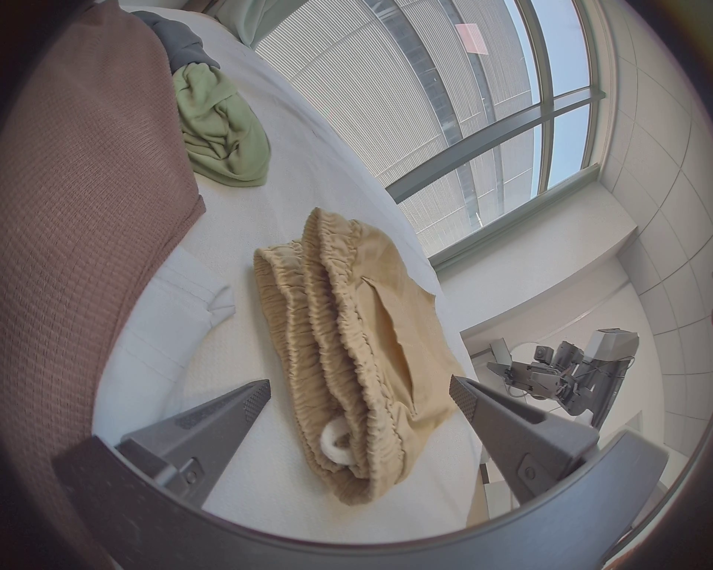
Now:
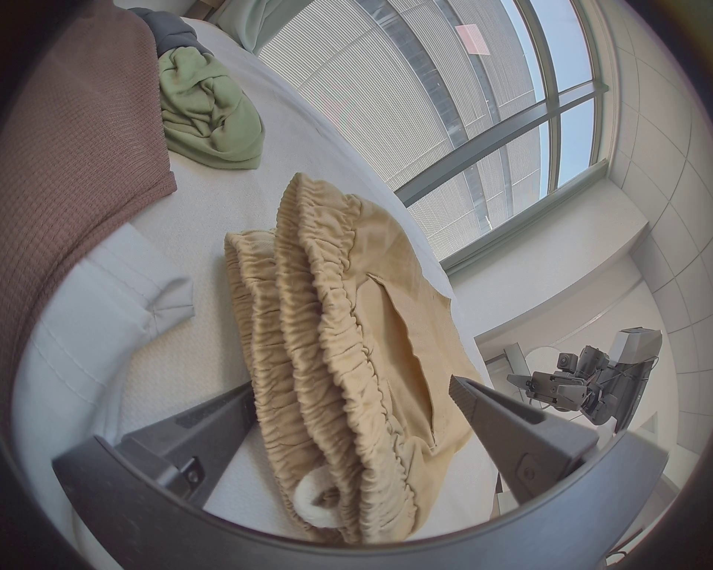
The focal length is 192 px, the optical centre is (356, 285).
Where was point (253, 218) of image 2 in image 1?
[267, 230]
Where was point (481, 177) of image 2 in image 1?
[473, 174]
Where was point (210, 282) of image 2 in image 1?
[242, 286]
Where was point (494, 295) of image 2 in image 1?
[481, 290]
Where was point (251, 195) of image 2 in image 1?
[264, 210]
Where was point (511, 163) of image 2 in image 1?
[504, 161]
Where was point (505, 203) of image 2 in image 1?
[496, 201]
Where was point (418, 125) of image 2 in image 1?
[413, 122]
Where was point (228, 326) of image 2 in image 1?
[257, 318]
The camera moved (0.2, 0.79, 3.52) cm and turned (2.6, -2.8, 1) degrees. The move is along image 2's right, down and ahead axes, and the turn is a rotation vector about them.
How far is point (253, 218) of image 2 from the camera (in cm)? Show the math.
In image 1: (267, 230)
Lens distortion: too large to triangulate
Depth by eye: about 11.0 cm
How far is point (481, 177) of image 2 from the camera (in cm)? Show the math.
In image 1: (473, 174)
Lens distortion: too large to triangulate
Depth by eye: about 126.8 cm
